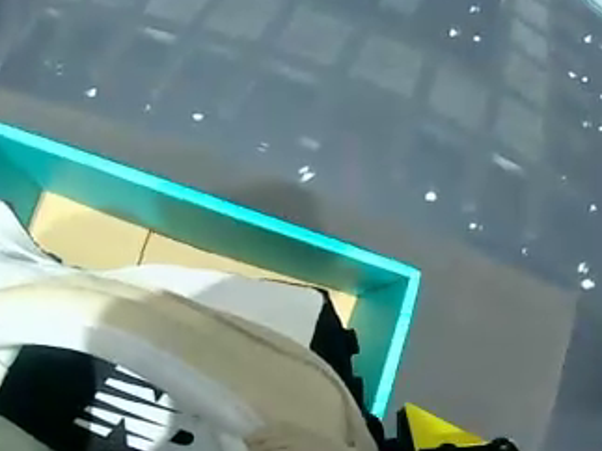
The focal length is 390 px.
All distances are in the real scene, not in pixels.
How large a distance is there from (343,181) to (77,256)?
286 millimetres

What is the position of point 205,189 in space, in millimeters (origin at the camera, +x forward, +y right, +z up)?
(393, -97, 38)

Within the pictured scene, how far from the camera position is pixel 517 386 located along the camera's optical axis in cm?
37.7

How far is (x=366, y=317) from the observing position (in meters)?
0.31

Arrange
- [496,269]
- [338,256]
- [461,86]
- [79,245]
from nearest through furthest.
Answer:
[338,256] < [79,245] < [496,269] < [461,86]

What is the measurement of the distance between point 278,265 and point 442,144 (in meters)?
0.24

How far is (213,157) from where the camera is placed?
0.40 m

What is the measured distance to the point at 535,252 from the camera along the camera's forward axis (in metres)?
0.42

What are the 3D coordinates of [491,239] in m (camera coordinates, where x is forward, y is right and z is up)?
(0.414, 0.215, -0.013)

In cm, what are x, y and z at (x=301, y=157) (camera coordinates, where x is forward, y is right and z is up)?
(41.0, -0.1, 7.1)

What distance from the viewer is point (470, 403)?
368 millimetres

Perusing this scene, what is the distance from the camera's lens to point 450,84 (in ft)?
1.50

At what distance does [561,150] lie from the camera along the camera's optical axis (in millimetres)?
461

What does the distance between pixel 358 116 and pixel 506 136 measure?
19.6 centimetres

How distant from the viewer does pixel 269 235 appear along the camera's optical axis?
0.26 m

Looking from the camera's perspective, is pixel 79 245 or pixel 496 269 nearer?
pixel 79 245

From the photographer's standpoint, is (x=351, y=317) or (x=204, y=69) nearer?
(x=351, y=317)

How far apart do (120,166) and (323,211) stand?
215 millimetres

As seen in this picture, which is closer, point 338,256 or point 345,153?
point 338,256

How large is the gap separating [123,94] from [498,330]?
50.3 centimetres

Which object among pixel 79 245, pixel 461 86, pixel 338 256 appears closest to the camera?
pixel 338 256

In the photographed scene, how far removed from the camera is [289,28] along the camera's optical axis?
0.45 meters

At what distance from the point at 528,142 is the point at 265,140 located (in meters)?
0.34
